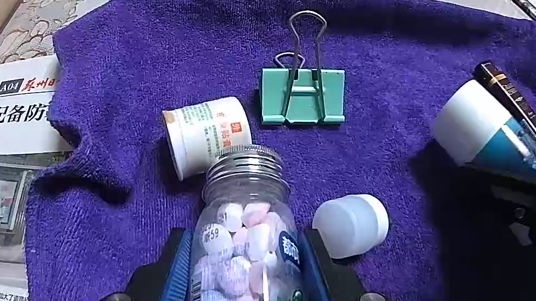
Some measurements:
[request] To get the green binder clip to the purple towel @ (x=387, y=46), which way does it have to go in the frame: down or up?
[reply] up
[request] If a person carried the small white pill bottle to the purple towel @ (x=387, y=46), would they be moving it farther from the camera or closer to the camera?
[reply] farther
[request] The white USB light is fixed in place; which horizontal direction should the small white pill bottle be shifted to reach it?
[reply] right
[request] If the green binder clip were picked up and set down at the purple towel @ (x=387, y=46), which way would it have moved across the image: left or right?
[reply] right
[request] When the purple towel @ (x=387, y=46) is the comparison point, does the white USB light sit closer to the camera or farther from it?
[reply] closer
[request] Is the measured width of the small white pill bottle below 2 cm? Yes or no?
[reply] no
